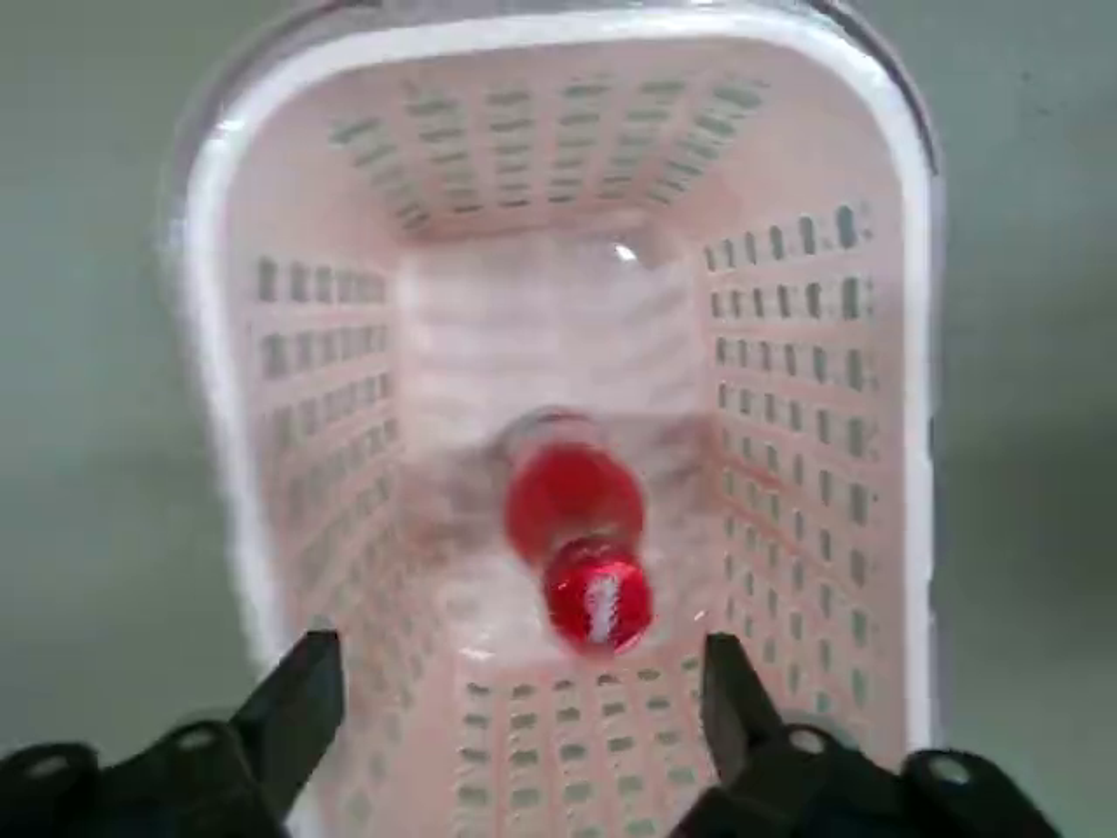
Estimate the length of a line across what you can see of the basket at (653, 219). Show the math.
Physical size ≈ 19.7 cm
Opposite edges: (211, 421), (930, 418)
Size in pixels = √((930 − 211)² + (421 − 418)²) = 719 px
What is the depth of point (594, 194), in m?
0.304
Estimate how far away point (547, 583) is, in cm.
15.9
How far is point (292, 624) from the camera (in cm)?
20.0
